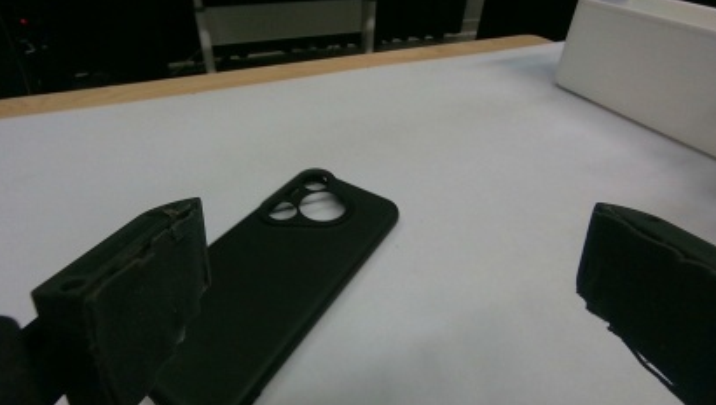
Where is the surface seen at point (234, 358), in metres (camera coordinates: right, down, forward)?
(-0.052, 0.067, 0.161)

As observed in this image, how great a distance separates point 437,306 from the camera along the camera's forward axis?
19.9 cm

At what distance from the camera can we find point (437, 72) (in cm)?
46.0

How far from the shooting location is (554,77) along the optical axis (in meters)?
0.467

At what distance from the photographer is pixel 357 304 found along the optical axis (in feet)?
0.649

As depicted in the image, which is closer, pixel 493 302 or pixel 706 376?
pixel 706 376

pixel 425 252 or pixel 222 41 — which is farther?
pixel 222 41

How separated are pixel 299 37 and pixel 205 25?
423mm

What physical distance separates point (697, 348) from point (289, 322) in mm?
147

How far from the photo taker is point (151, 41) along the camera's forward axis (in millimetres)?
1464

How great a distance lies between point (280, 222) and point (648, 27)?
37.4 centimetres

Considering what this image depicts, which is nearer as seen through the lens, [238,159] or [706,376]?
[706,376]

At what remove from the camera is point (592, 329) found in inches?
7.66

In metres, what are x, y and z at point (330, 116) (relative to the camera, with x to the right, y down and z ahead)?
(-0.025, -0.082, 0.358)

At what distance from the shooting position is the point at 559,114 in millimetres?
387

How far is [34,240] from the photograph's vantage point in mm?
220

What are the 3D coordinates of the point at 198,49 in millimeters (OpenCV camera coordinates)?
(-742, -710, 1752)

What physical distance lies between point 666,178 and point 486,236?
185mm

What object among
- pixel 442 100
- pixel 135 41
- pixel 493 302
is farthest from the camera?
pixel 135 41

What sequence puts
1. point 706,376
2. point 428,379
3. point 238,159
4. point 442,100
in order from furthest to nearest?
point 442,100 > point 238,159 > point 428,379 > point 706,376

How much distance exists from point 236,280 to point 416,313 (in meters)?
0.094

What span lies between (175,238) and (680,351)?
96 mm

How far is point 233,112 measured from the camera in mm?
352
